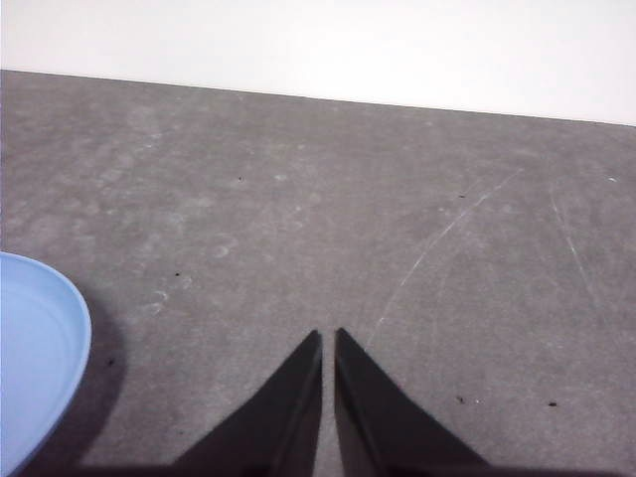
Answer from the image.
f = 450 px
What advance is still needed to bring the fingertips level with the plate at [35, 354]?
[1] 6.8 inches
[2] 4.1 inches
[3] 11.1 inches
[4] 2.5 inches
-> 2
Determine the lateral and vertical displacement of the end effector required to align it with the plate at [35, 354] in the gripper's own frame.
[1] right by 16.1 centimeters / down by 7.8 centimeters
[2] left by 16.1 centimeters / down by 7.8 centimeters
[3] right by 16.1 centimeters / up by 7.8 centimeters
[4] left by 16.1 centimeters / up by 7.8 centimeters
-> 2
